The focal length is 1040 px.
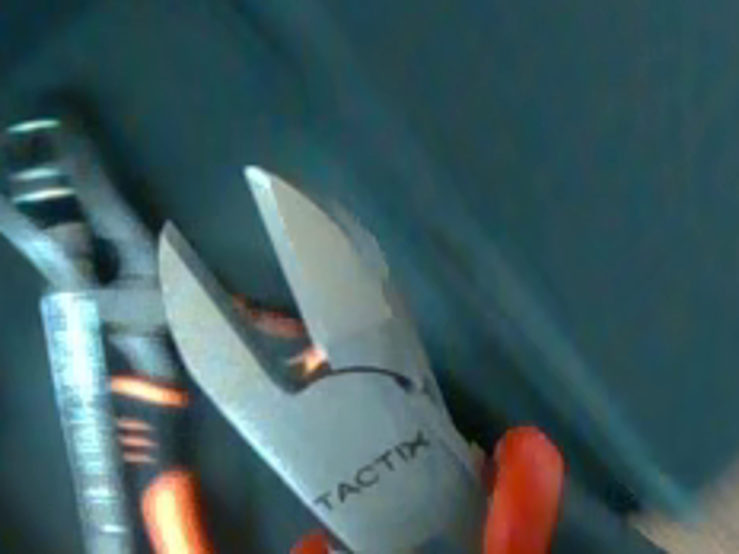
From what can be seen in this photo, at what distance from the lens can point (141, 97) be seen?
0.996 feet

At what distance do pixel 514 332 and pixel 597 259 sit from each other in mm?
25

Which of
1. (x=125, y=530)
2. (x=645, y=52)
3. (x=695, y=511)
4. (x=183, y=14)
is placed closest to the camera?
(x=695, y=511)

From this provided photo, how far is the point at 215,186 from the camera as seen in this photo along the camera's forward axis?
301mm

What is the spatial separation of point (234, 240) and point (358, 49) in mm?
94

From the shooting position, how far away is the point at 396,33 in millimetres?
225

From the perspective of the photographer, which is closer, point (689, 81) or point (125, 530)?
point (689, 81)

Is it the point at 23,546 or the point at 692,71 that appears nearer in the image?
the point at 692,71

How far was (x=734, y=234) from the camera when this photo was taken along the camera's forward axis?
0.778 feet

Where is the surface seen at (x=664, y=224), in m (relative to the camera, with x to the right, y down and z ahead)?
(0.066, -0.011, 0.231)

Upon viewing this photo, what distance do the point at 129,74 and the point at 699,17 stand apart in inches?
6.16

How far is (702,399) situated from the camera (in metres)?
0.22

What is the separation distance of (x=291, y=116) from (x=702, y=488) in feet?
0.51

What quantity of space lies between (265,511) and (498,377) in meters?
0.08

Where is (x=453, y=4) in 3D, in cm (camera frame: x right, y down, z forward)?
(1.9, -5.9, 23.3)

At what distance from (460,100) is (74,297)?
126 millimetres

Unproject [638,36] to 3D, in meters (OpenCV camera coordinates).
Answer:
(0.064, -0.056, 0.248)

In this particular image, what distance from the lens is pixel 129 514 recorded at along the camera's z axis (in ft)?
0.94

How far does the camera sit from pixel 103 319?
0.28 metres

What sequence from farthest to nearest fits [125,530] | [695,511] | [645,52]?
1. [125,530]
2. [645,52]
3. [695,511]

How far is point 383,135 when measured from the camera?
0.709ft

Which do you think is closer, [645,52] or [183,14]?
[645,52]

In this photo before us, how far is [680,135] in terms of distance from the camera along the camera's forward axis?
24.2 cm
